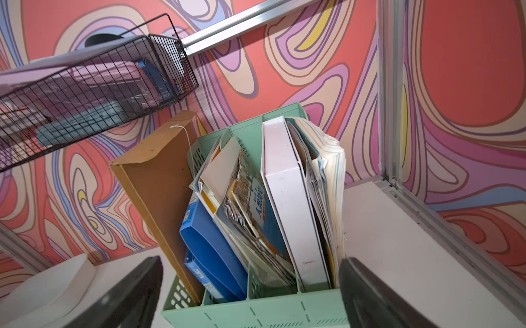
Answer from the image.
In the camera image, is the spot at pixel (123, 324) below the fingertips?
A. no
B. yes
B.
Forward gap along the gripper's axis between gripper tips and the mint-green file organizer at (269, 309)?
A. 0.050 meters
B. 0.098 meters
B.
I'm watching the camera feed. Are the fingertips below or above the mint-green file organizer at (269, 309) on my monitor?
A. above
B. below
A.
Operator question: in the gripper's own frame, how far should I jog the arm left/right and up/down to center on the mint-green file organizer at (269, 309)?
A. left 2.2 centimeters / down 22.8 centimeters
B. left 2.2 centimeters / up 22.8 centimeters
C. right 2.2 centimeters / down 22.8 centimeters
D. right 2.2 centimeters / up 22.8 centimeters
C.
